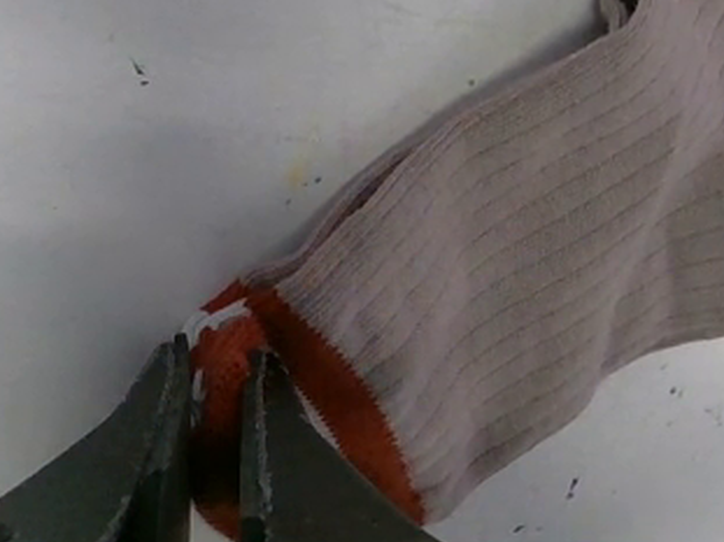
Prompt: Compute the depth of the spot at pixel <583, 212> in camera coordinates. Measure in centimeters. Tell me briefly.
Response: The camera is 17.2 cm from the spot at pixel <583, 212>.

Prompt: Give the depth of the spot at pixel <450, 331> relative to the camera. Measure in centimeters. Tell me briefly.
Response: It's about 16.9 cm away.

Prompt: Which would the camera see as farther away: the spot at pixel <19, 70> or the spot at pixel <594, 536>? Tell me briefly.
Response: That would be the spot at pixel <594, 536>.

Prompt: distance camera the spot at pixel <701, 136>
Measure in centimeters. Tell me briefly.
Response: 17.8 cm from the camera.

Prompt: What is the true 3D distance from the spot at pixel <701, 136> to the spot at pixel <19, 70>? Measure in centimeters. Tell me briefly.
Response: My estimate is 12.5 cm.

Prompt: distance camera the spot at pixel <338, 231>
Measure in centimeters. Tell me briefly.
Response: Its depth is about 15.1 cm.

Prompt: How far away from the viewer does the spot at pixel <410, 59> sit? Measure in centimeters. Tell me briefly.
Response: Somewhere near 15.0 cm.

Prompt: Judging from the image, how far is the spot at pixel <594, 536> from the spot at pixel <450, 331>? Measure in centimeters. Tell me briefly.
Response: The distance is about 9.3 cm.

